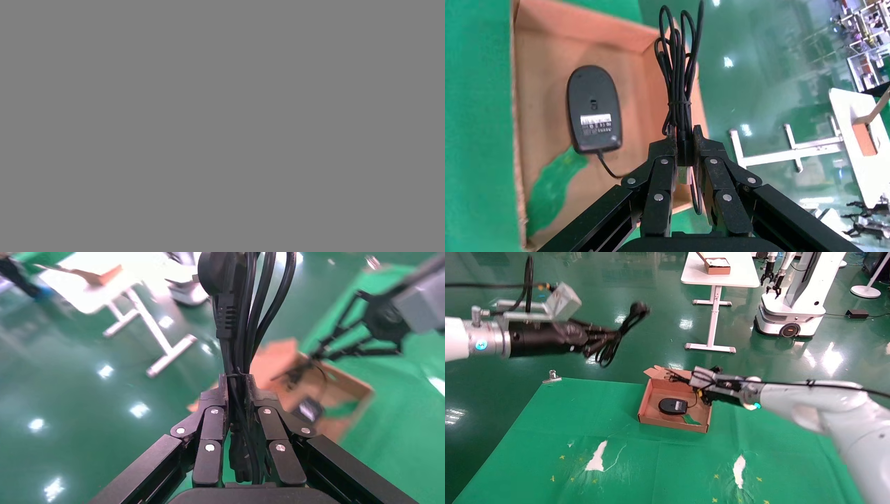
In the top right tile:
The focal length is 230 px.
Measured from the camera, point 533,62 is 26 cm away.
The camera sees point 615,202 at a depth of 9 cm.
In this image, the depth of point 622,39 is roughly 32 cm.
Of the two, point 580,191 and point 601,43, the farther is point 601,43.
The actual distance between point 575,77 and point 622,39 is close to 9 cm.
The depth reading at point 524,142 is 23 cm.
